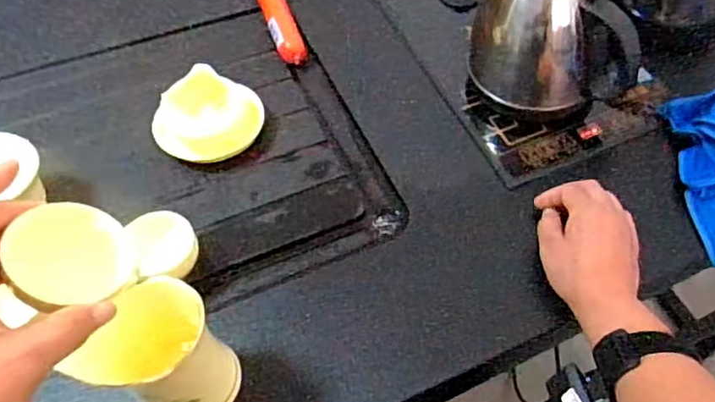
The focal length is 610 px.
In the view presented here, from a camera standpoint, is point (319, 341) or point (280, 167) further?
point (280, 167)

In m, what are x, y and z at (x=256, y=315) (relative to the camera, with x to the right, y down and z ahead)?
(-0.082, 0.097, 0.529)

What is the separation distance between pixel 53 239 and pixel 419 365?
0.883 ft

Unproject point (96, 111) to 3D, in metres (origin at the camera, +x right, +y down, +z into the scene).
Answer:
(-0.263, -0.090, 0.699)

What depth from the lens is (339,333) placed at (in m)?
0.512

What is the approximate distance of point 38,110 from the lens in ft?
2.313

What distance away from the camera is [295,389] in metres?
0.485

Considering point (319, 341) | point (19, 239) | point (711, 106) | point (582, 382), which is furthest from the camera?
point (711, 106)

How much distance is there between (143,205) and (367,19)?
34.3 centimetres

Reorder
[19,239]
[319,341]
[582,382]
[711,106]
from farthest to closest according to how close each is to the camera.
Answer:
[711,106] → [319,341] → [582,382] → [19,239]

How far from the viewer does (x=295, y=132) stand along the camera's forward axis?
64.3cm

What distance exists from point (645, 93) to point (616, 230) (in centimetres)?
22.2

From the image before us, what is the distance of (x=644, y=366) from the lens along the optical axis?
0.375 meters

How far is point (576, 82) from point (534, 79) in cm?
4.2

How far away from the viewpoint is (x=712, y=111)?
0.563 meters

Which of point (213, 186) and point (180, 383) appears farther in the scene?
point (213, 186)

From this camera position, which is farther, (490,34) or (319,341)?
(490,34)

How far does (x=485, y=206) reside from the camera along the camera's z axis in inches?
22.53

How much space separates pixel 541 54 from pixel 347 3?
0.284 m

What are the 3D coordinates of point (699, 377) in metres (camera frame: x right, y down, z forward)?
(0.216, 0.111, 0.351)

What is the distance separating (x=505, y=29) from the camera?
59.0 centimetres

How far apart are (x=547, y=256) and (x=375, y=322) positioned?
0.510ft

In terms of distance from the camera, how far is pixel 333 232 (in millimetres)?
575
